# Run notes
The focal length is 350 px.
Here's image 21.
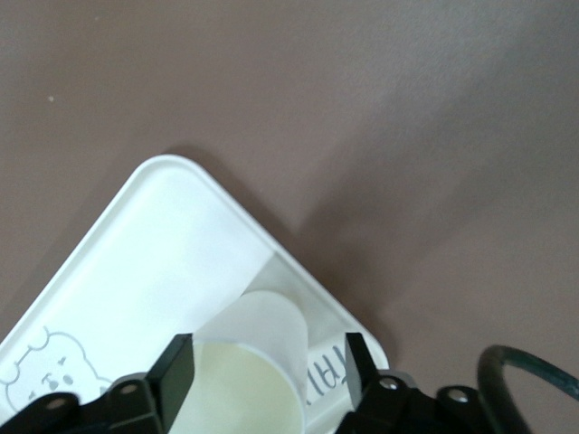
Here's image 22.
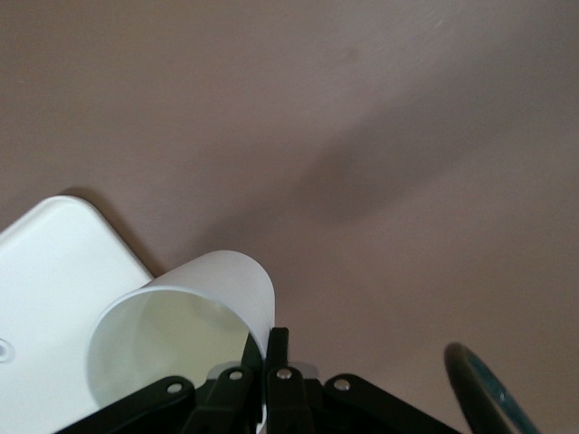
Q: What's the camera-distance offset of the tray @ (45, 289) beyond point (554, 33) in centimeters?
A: 8.1
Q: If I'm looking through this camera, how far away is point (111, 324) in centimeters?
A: 15.1
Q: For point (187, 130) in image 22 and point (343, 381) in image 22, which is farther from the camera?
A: point (187, 130) in image 22
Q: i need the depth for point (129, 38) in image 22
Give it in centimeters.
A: 27.9
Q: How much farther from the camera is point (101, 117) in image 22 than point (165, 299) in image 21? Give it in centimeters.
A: 4.5
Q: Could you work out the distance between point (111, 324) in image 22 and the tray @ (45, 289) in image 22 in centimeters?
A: 25.4
